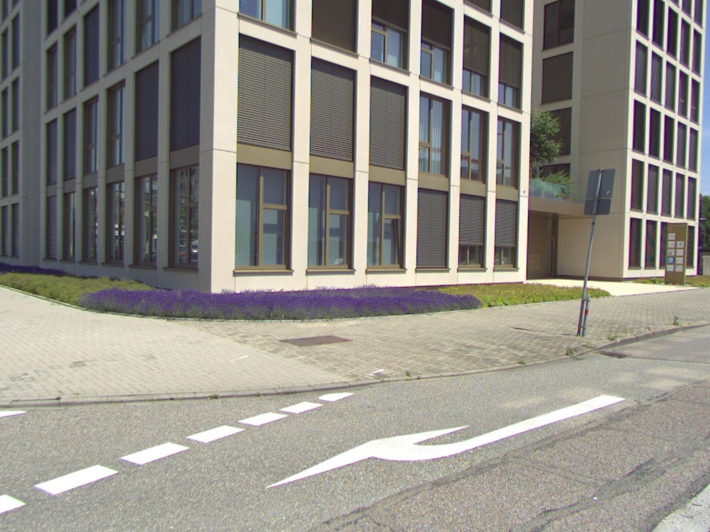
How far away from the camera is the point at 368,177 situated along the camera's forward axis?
1933 cm

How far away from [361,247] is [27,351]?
12.4 meters

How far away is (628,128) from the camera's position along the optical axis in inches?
1396

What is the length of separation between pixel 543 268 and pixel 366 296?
24.5 meters

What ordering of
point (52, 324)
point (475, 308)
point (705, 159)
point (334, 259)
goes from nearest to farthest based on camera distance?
point (52, 324) < point (475, 308) < point (334, 259) < point (705, 159)

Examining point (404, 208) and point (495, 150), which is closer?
point (404, 208)

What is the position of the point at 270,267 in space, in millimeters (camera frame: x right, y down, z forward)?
(-2587, 50, 16730)

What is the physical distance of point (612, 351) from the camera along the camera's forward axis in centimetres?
1096

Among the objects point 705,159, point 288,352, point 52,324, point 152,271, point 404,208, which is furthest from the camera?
point 705,159

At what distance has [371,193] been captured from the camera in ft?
66.5

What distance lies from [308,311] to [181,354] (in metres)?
4.51

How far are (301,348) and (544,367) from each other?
3845 millimetres

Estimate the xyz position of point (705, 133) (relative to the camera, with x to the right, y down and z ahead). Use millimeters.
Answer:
(26380, -9697, 45230)

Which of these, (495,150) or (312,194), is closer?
(312,194)

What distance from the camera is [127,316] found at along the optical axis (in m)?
11.8

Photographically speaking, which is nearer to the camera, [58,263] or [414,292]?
[414,292]

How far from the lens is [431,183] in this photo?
72.1ft

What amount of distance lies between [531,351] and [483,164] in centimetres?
1566

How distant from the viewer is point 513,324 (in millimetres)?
13578

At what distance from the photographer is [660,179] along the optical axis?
39.4 m

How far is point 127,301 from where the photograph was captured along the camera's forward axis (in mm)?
12031

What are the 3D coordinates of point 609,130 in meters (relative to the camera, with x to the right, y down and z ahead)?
(15.57, -8.06, 36.15)

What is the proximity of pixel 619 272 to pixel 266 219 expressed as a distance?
87.2 feet
